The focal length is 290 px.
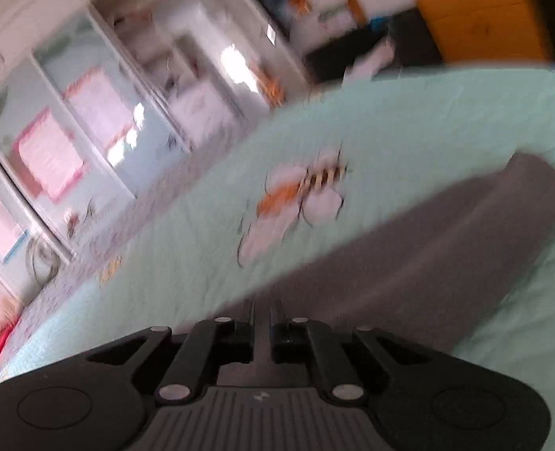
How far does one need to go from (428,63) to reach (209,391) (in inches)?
44.79

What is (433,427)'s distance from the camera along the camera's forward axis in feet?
0.141

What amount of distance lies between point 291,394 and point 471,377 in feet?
0.145

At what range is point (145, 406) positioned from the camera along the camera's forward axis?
0.155ft

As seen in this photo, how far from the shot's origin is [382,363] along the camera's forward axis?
0.064 metres

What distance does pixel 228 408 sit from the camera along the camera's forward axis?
0.170ft

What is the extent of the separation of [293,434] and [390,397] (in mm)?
22

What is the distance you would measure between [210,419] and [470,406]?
5.5 centimetres

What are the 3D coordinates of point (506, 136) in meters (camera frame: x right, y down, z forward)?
(0.191, -0.076, 0.185)

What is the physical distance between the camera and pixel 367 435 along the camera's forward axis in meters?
0.045

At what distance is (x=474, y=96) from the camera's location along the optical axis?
0.262 m

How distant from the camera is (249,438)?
1.76 inches

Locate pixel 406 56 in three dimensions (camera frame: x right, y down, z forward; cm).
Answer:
(44.4, -58.0, 82.8)

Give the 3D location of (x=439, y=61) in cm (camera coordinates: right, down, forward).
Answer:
(58.7, -59.4, 83.7)

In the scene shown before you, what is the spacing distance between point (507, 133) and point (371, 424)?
25.4 centimetres

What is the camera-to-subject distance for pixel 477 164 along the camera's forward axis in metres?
0.187

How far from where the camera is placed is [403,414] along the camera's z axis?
47 millimetres

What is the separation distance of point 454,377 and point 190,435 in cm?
6.0
